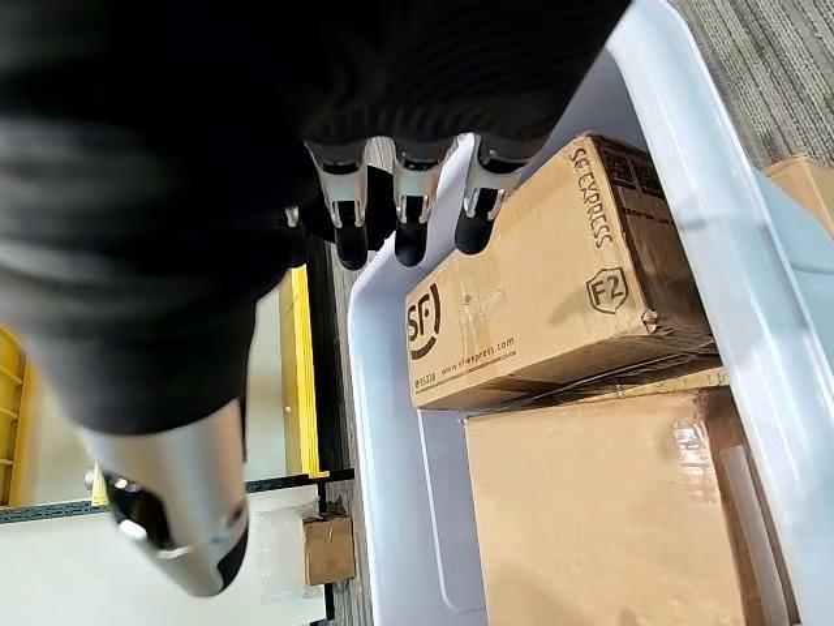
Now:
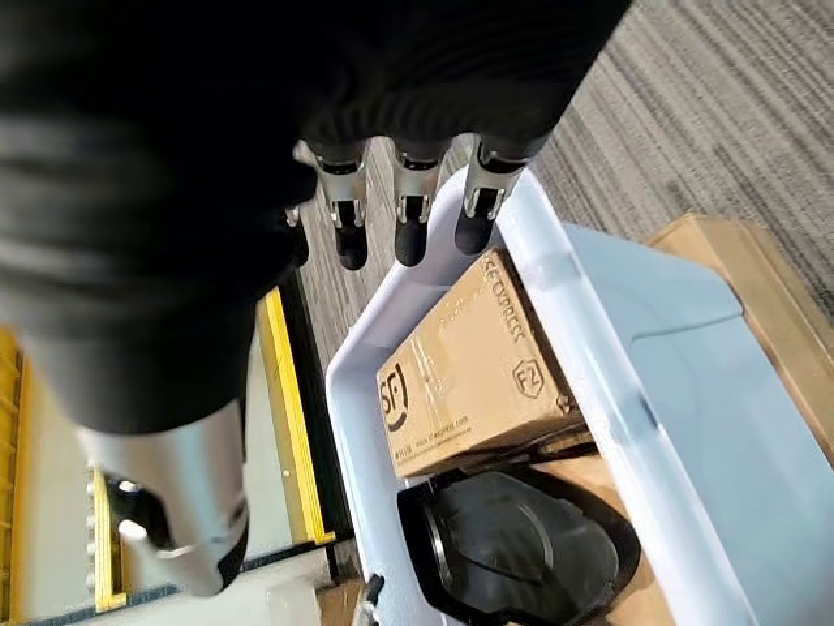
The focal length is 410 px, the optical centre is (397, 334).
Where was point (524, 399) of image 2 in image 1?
[596, 315]
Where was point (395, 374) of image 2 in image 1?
[429, 296]
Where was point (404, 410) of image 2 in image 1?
[434, 334]
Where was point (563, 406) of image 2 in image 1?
[648, 323]
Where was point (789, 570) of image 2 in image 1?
out of view
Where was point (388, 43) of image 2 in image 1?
on the gripper
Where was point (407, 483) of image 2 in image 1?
[422, 418]
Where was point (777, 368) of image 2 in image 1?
out of view
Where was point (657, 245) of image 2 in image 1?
hidden
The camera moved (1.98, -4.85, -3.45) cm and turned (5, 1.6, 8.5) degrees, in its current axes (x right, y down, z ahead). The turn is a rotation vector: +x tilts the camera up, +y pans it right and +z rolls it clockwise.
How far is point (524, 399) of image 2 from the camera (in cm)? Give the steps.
Same point in image 1: (596, 315)
Lens distortion: small
Corrected for the turn = (596, 315) rotated by (-5, -1.6, -8.5) degrees = (579, 323)
Parallax in y = 323 - 399 = -76 px
Pixels from centre = 323 - 334 = -11 px
Depth = (focal length * move down - pixels from centre * move ahead) / parallax = (410 * (-4.85) - (-11) * (-3.45)) / (-76) = (-1988.5 - 37.95) / (-76) = -2026.45 / (-76) = 26.7 cm
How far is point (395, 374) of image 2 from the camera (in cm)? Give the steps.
Same point in image 1: (429, 296)
Lens distortion: small
Corrected for the turn = (429, 296) rotated by (-5, -1.6, -8.5) degrees = (414, 328)
Parallax in y = 328 - 374 = -46 px
Pixels from centre = 328 - 334 = -6 px
Depth = (focal length * move down - pixels from centre * move ahead) / parallax = (410 * (-4.85) - (-6) * (-3.45)) / (-46) = (-1988.5 - 20.7) / (-46) = -2009.2 / (-46) = 43.7 cm
